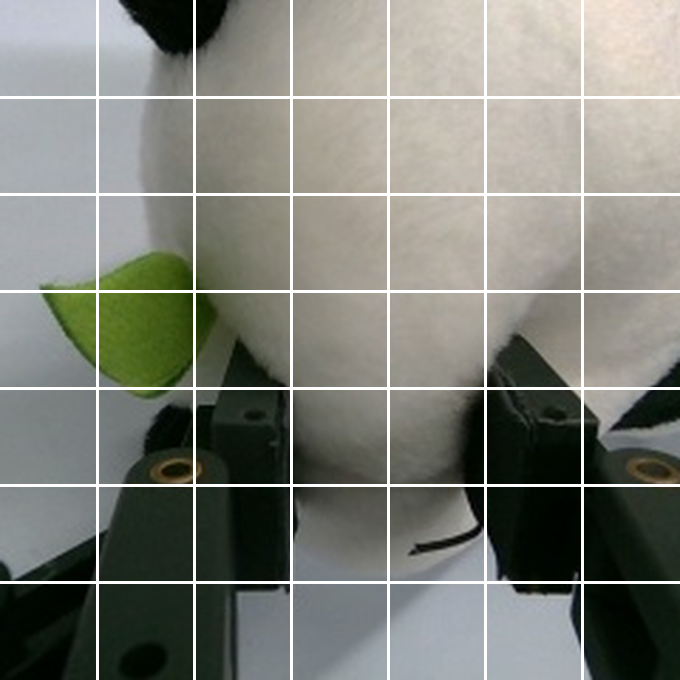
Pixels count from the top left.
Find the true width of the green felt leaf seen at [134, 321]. 2.0 cm
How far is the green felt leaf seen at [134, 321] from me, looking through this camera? 9.0 cm
